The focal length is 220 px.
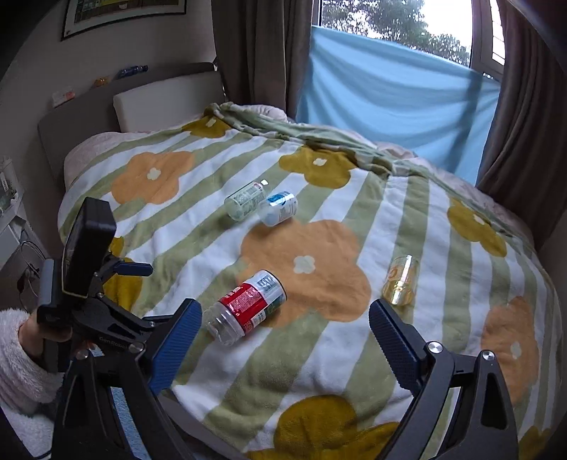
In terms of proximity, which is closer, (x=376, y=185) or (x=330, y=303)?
(x=330, y=303)

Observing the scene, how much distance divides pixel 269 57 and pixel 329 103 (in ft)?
1.35

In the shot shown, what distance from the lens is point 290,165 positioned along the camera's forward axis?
2.128ft

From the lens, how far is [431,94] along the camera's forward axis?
0.70 metres

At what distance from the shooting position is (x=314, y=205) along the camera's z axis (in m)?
0.53

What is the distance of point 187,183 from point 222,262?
32.1 cm

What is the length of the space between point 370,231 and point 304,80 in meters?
1.01

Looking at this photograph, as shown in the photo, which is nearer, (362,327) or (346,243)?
(362,327)

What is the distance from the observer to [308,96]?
1034mm

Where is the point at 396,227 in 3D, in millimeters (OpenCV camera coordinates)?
(262, -29, 464)

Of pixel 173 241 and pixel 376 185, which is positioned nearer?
pixel 173 241

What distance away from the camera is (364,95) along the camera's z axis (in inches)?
34.90

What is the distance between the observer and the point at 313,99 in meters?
1.04

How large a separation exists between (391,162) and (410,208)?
225 mm

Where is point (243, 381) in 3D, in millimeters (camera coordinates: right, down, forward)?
(-55, 193, 247)

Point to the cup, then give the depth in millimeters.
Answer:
(399, 280), 331 millimeters

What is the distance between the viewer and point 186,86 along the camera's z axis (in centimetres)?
82.7

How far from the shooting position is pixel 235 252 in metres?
0.42
